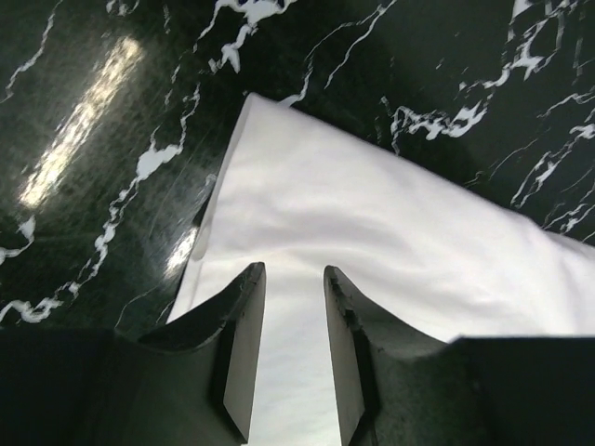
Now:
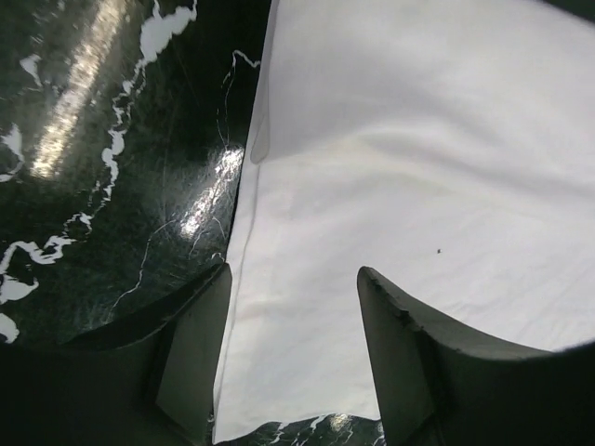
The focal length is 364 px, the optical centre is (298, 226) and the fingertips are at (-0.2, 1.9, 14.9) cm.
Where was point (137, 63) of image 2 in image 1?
[132, 180]
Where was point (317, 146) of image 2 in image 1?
[251, 252]
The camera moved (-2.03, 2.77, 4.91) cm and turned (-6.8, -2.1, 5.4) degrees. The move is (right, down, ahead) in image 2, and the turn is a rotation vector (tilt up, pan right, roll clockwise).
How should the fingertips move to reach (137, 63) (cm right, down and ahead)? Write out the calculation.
In image 1: (132, 180)
Lens distortion: small
Without the rotation = (132, 180) rotated by (6.8, 2.1, -5.4) degrees = (139, 152)
Disparity in y = 152 - 63 = 89 px
Pixels from centre = 152 - 226 = -74 px
Depth = (focal length * move down - pixels from centre * move ahead) / disparity = (364 * 2.77 - (-74) * 4.91) / 89 = (1008.28 - (-363.34)) / 89 = 1371.62 / 89 = 15.4 cm
Right of the camera = (x - centre x) * depth / focal length = (137 - 298) * 15.4 / 364 = -6.8 cm
Down from the camera = (y - centre y) * depth / focal length = (63 - 226) * 15.4 / 364 = -6.9 cm
From the fingertips = (right, down, depth) - fingertips = (-6.8, -6.9, 15.4) - (-0.2, 1.9, 14.9) = (-6.6, -8.8, 0.5) cm
Between the fingers? no
